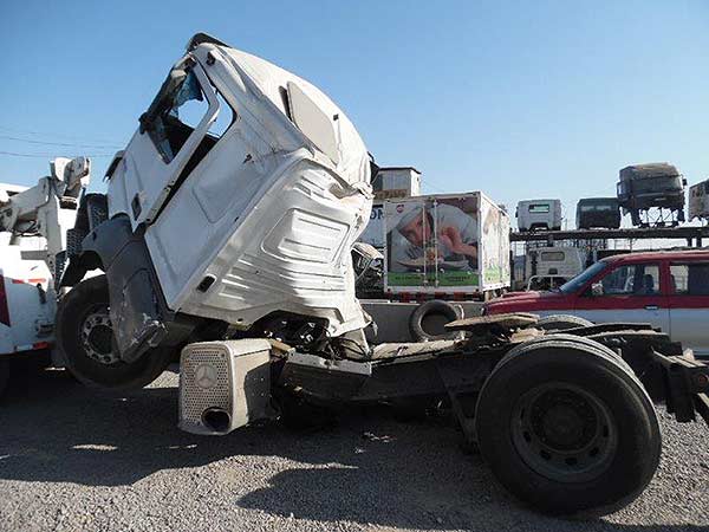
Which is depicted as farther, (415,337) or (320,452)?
(415,337)

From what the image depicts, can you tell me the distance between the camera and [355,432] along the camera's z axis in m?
5.09

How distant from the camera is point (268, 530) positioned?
3297 millimetres

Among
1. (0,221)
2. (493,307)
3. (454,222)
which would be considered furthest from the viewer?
(454,222)

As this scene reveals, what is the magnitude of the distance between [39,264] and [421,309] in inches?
201

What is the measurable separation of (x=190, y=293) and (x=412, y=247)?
32.4 feet

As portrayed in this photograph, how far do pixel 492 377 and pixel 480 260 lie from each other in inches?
385

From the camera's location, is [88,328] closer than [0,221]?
Yes

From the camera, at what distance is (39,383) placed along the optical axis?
22.5ft

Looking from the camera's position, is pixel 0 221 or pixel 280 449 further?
pixel 0 221

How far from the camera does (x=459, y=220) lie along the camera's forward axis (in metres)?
13.3

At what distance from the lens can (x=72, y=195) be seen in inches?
267

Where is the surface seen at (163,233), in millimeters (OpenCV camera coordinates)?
(-1564, -266, 4566)

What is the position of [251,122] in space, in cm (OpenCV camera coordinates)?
(-78, -108, 420)

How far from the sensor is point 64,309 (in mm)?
5133

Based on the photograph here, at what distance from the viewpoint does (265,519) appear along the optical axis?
342 centimetres

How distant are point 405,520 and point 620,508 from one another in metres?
1.28

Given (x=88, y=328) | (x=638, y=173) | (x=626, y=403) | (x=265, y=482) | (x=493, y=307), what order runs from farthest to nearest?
(x=638, y=173)
(x=493, y=307)
(x=88, y=328)
(x=265, y=482)
(x=626, y=403)

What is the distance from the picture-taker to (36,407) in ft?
19.6

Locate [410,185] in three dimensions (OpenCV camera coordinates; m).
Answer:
(2.76, -3.99, 27.45)

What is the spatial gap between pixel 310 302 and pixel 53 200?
377 cm

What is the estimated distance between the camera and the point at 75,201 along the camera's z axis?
677 cm

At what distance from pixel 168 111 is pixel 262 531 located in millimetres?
3551
